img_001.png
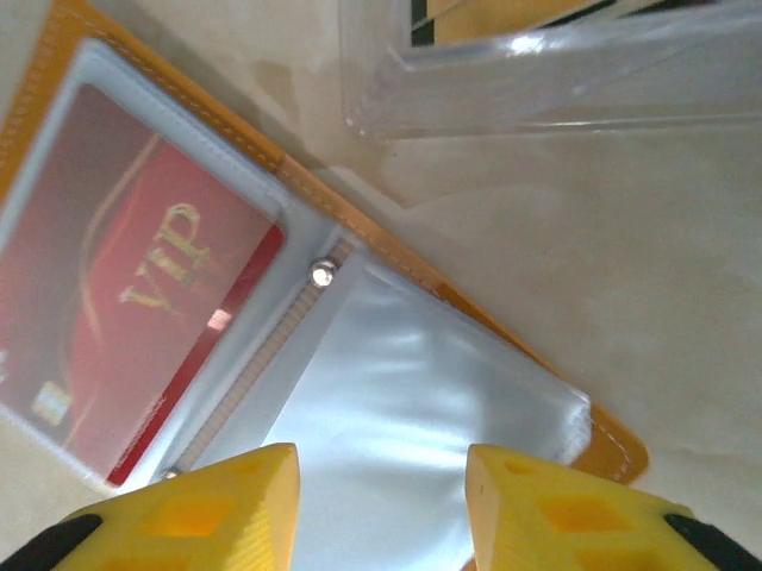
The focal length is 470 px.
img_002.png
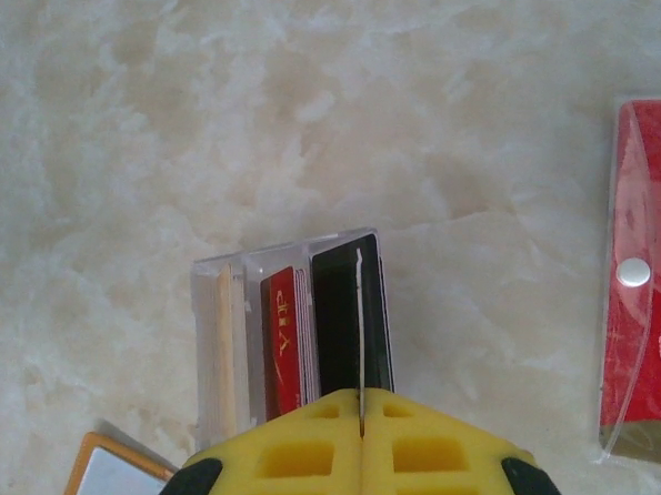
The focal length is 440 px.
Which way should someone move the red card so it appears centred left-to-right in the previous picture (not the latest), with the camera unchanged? right
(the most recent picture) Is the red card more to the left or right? right
